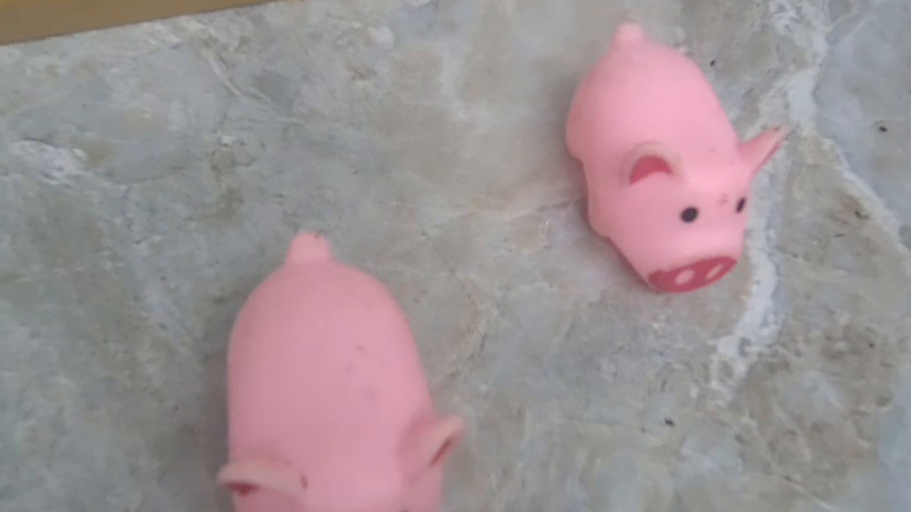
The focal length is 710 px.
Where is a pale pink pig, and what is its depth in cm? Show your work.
Pixel: (668, 166)
Edge pixels: (575, 98), (744, 230)
Size in pixels = √((744 - 575)² + (230 - 98)²) = 214 px
True size ≈ 4.0 cm
Depth = focal length × true size / size in pixels = 710 × 4.0 / 214 = 13.3 cm
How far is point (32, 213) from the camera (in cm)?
13.3
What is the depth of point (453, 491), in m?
0.120
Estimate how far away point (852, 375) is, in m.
0.143
